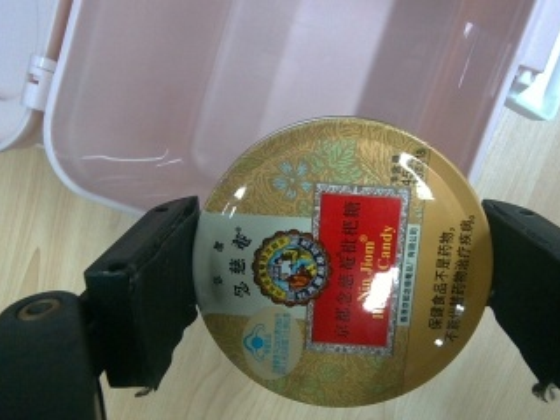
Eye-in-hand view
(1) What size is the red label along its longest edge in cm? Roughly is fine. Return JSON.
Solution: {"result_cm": 3}
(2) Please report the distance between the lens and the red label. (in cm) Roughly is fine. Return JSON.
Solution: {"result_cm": 8}
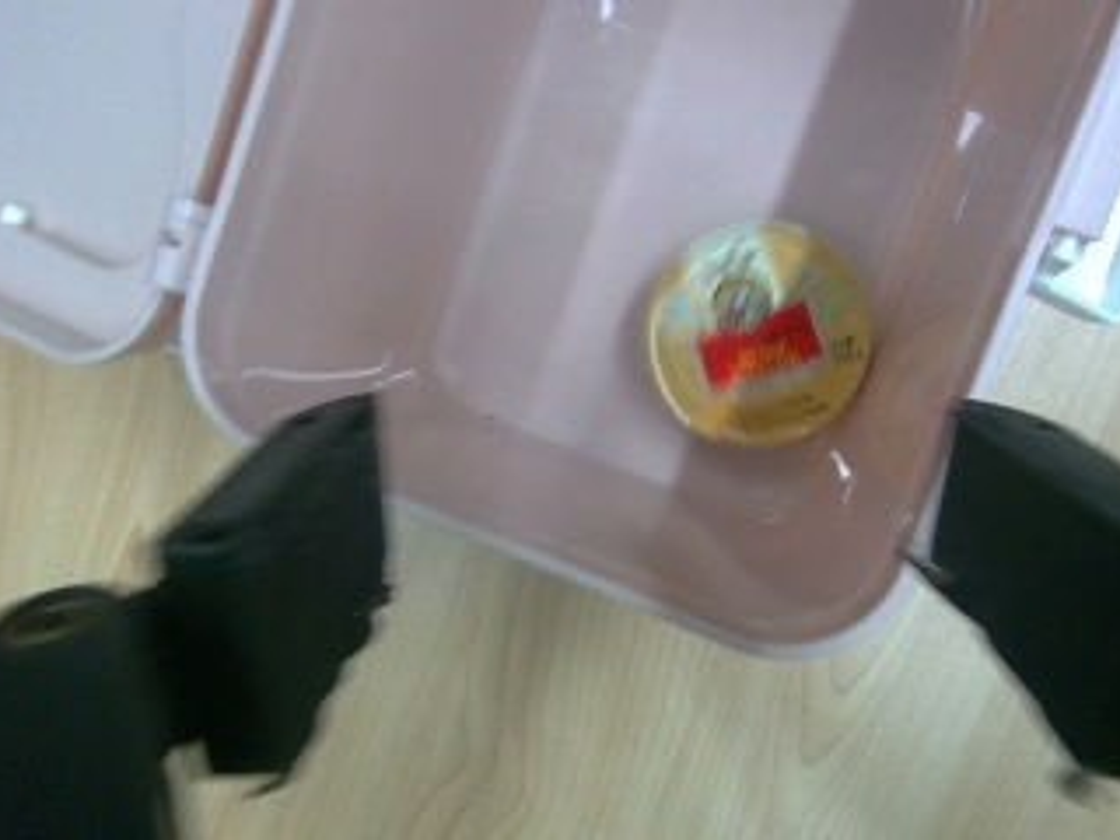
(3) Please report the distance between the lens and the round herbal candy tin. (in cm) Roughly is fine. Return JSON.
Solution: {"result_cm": 25}
